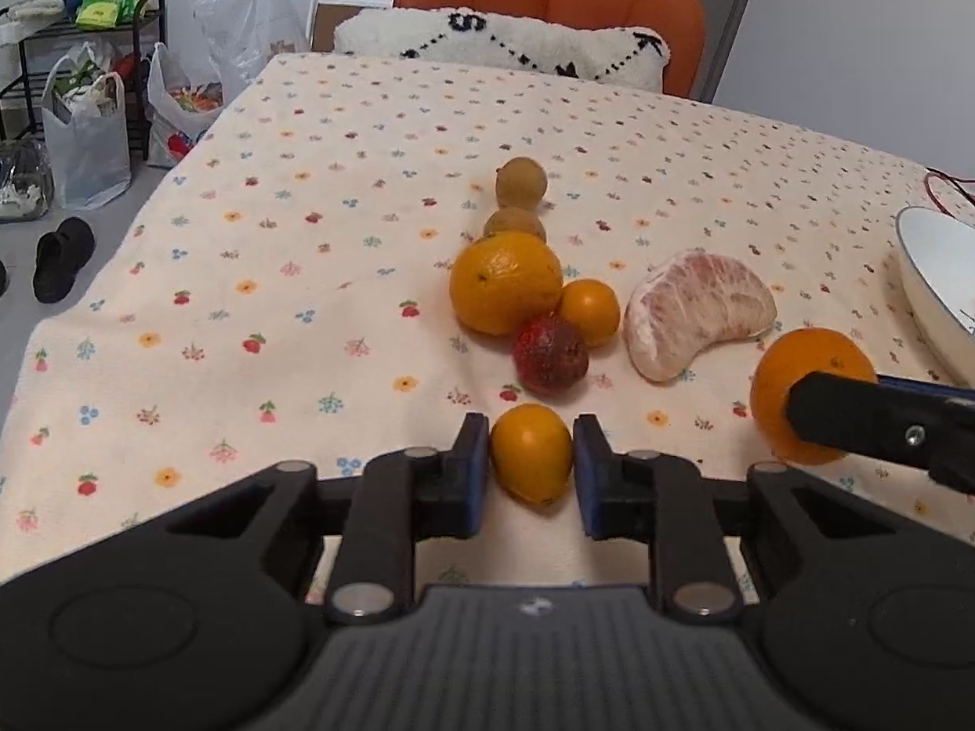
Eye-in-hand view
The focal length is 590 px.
Which is the smaller object in reality, the peeled pomelo segment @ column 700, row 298 or the small dark red fruit @ column 552, row 359? -> The small dark red fruit.
If the small dark red fruit @ column 552, row 359 stays put, which way does the white plate @ column 962, row 277 go to reach it, right or left? -> Left.
Moving the white plate @ column 962, row 277 horizontally to reach the peeled pomelo segment: right or left? -> Left.
In this image, would the small dark red fruit @ column 552, row 359 be right or left of the flowered cloth @ column 269, row 316? -> Right.
In terms of distance from the camera, is the white plate @ column 962, row 277 closer or farther than the small dark red fruit @ column 552, row 359? -> Farther.
Using the flowered cloth @ column 269, row 316 as the baseline, is the white plate @ column 962, row 277 closer to the camera or farther from it? -> Farther.
